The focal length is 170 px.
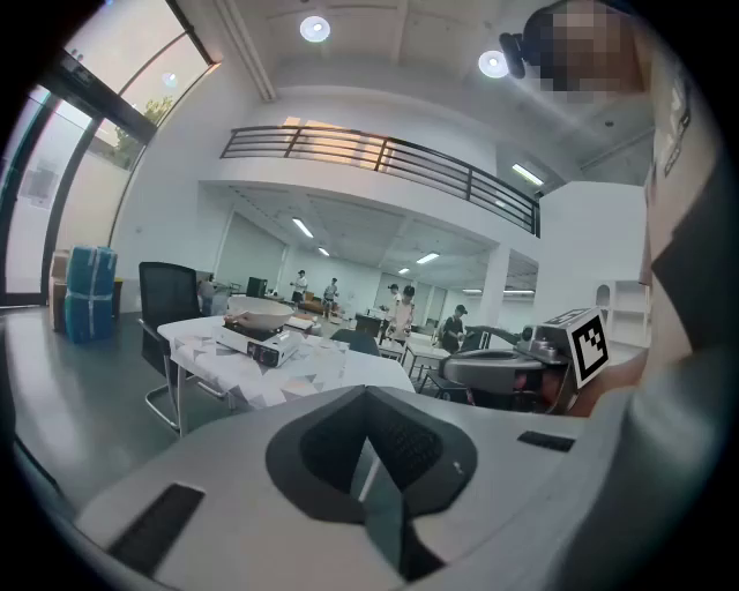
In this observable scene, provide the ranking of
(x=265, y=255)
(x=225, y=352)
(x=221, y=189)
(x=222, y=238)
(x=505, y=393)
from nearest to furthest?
(x=505, y=393) < (x=225, y=352) < (x=221, y=189) < (x=222, y=238) < (x=265, y=255)

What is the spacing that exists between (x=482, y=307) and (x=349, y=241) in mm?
3806

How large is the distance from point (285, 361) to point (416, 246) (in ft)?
13.073

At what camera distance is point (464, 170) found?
2.443 metres

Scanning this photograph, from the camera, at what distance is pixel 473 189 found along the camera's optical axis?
2454 millimetres

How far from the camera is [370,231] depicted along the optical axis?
4.017 m

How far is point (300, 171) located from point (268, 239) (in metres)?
3.609

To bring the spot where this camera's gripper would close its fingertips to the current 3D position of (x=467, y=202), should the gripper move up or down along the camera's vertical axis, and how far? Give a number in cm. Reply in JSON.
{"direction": "up", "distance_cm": 144.0}

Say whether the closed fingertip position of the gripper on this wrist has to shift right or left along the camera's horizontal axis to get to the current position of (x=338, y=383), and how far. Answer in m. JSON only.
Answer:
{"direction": "left", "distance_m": 0.127}

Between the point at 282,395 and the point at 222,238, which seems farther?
the point at 222,238

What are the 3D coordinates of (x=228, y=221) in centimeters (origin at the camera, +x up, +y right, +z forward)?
(170.0, -326.9, 322.1)

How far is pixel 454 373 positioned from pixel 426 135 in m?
3.861

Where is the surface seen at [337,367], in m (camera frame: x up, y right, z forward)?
(-0.344, -0.147, 0.773)

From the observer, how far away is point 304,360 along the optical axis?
2.439 ft

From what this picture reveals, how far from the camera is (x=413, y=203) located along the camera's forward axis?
2.251 meters

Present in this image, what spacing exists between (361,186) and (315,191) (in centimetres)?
70.9

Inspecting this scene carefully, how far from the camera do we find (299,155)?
2.384m

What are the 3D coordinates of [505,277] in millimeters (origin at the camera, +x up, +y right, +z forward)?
(258, 2098, 2298)

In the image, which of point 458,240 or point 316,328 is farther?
point 316,328

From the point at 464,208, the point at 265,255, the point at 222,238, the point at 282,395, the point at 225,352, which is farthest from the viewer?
the point at 265,255

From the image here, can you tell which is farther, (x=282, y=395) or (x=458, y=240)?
(x=458, y=240)

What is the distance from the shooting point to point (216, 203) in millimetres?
2723

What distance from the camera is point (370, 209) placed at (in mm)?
2998

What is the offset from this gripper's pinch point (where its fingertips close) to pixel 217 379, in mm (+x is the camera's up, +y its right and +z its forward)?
(-233, -518, 334)

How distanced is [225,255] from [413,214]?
4.298 metres

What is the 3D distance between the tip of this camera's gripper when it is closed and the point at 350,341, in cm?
110.8

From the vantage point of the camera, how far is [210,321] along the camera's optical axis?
779 mm
